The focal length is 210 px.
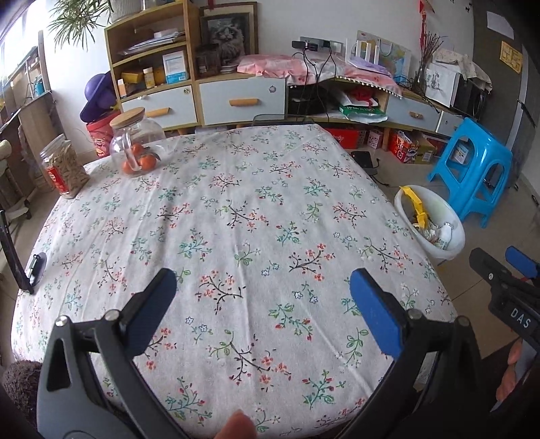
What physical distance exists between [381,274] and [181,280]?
0.25 meters

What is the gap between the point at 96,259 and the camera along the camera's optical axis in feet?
0.78

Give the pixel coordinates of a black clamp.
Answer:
(31, 266)

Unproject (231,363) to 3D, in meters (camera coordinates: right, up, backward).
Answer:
(-0.031, -0.147, -0.162)

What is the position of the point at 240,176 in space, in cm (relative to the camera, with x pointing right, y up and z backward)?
(-3.9, 6.5, -36.9)

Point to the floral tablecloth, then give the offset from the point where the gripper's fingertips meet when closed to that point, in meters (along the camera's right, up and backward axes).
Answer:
(236,216), offset (-0.037, 0.030, -0.173)

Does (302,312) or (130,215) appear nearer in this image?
(302,312)

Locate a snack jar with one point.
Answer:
(62, 166)

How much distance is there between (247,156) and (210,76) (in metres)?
0.61

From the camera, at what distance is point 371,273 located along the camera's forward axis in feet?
0.74

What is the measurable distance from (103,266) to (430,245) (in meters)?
0.51

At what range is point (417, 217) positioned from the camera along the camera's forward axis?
1.002 feet

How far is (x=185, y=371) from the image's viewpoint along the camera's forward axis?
0.498 ft

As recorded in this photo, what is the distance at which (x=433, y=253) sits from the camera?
0.25m

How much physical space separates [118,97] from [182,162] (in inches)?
27.54

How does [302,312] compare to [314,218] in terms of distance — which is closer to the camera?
[302,312]

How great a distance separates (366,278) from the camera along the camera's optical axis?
94 mm

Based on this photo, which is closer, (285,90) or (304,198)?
(304,198)

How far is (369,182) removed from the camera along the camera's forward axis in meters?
0.36

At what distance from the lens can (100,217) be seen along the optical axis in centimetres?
29.8
